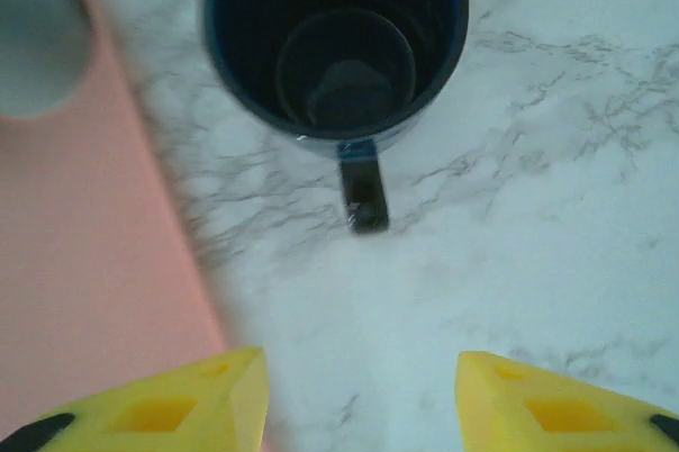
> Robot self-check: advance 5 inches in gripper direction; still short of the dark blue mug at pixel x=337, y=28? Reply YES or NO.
YES.
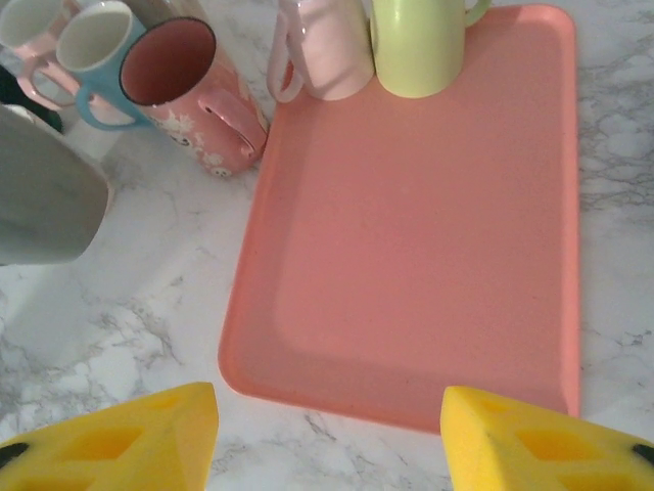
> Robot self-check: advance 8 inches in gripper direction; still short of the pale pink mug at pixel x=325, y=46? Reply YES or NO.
YES.
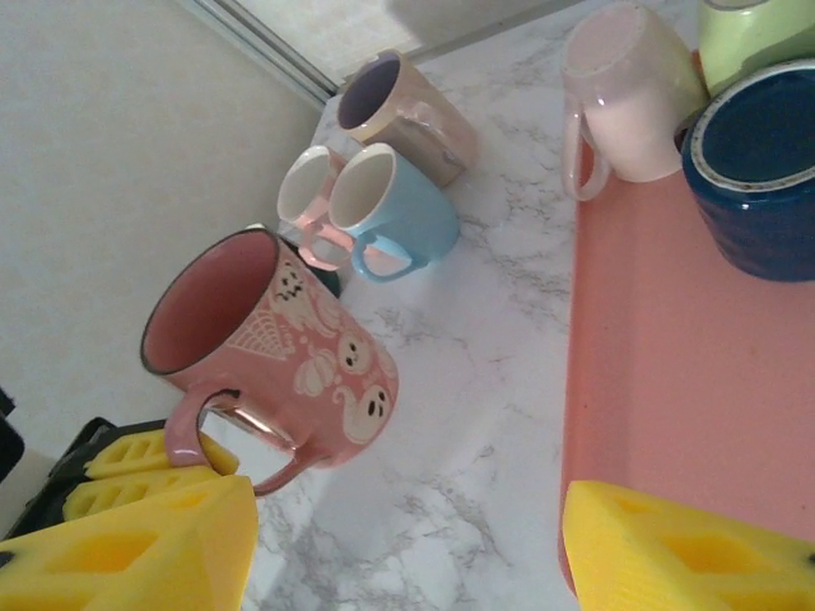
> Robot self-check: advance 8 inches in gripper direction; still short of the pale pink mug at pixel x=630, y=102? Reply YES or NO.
YES.
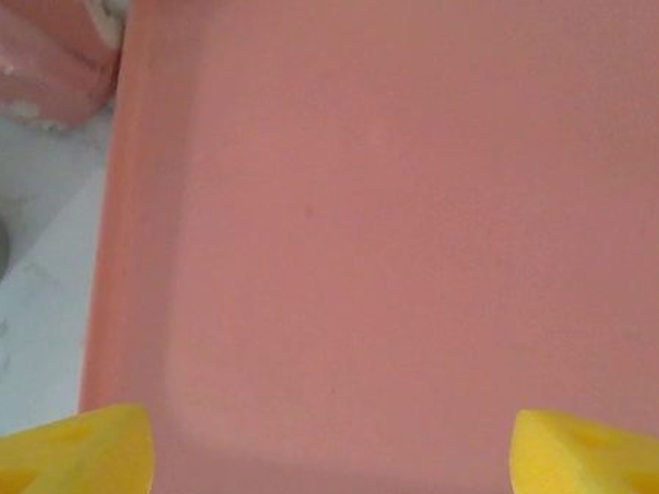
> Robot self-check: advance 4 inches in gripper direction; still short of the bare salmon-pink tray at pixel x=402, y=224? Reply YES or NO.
YES.
